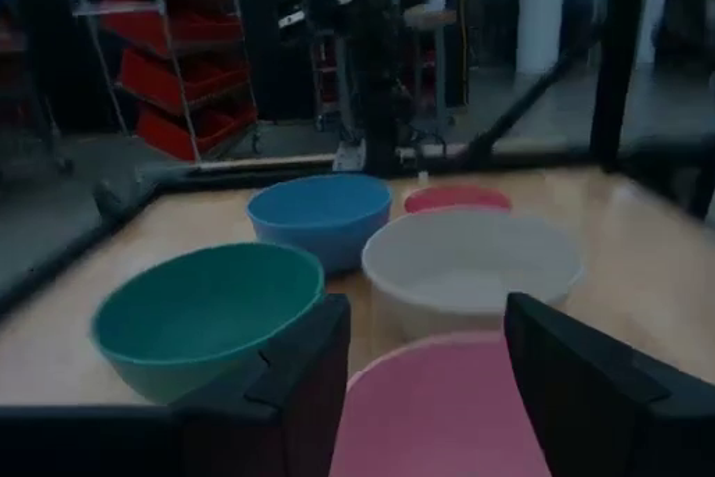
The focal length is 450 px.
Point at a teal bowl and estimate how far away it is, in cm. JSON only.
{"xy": [196, 313], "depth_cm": 36.2}
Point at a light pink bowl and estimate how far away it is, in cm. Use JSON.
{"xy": [434, 422], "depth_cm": 25.1}
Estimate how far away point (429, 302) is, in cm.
29.3
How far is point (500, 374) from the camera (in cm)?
25.2
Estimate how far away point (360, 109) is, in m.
0.689
